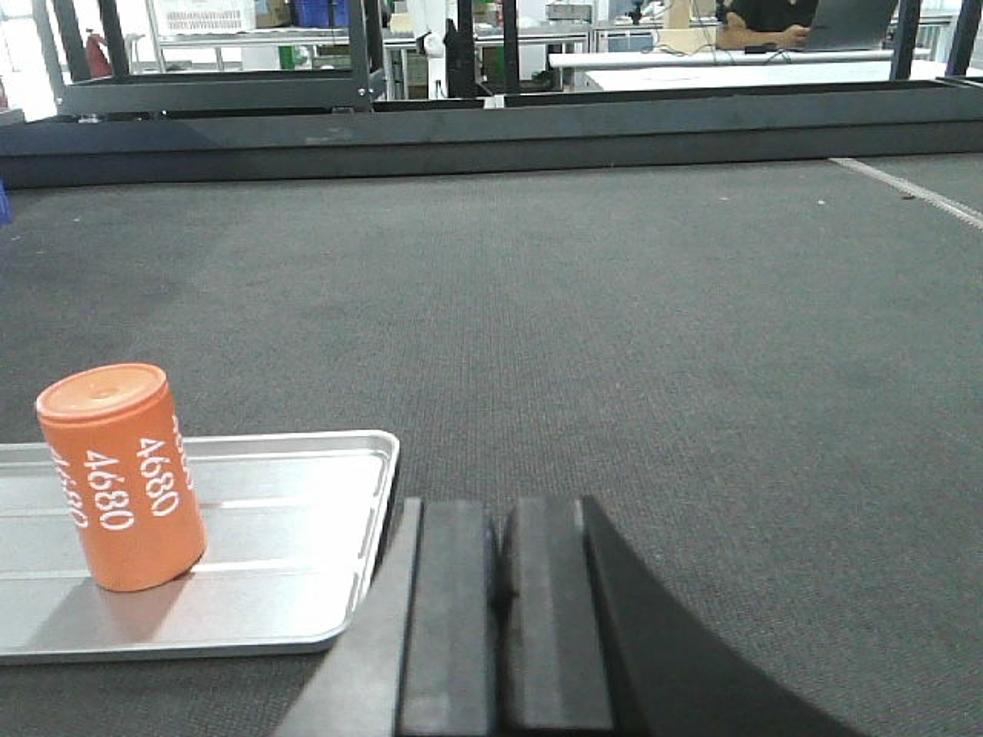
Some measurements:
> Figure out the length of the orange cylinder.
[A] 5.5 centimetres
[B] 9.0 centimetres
[B] 9.0 centimetres
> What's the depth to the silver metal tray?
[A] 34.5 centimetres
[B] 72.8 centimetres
[A] 34.5 centimetres
